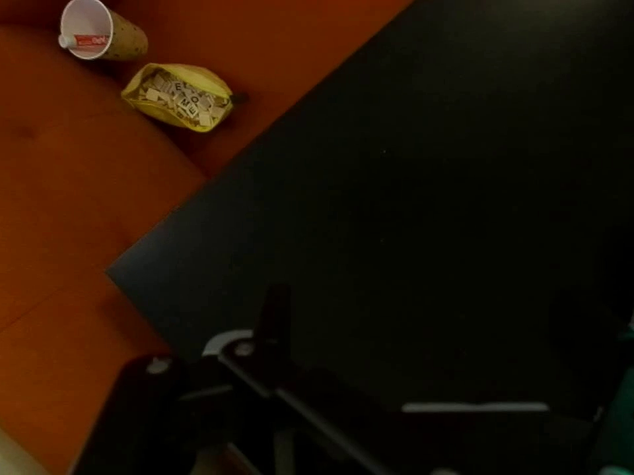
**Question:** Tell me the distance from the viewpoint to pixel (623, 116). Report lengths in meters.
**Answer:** The camera is 0.377 meters from pixel (623, 116).

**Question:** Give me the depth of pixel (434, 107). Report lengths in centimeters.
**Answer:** Depth: 39.4 centimeters.

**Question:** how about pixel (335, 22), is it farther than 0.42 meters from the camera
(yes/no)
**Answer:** Yes

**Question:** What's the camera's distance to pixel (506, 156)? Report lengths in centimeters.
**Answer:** Around 39.2 centimeters.

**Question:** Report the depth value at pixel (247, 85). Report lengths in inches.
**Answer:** Roughly 32.0 inches.

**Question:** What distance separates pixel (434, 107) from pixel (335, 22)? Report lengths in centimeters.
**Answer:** Looks like 45.5 centimeters.

